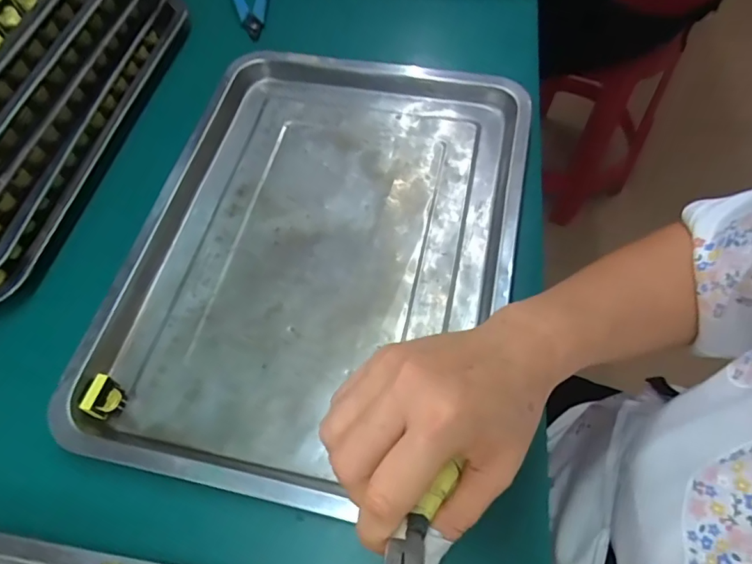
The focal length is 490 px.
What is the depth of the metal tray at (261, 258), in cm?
39.6
